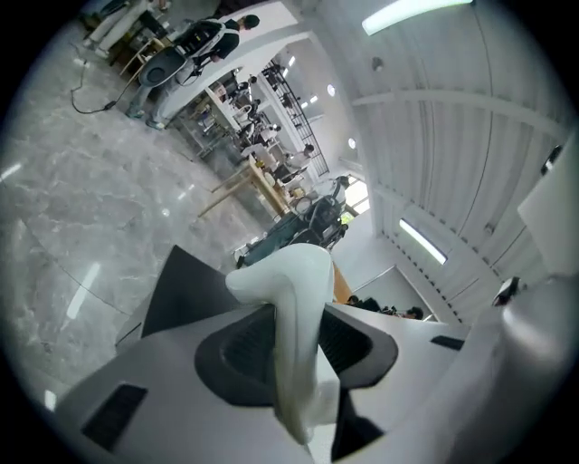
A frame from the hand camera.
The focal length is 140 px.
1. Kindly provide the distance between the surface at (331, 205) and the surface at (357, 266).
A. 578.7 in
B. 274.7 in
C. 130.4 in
C.
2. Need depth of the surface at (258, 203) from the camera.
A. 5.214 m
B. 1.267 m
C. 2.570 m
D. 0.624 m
C.
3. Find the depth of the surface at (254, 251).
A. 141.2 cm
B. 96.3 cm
A.
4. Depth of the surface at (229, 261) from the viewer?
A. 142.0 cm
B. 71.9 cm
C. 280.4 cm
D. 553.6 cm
A.
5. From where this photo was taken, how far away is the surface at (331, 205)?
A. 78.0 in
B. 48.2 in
B.
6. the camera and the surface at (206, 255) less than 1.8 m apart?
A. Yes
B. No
A.
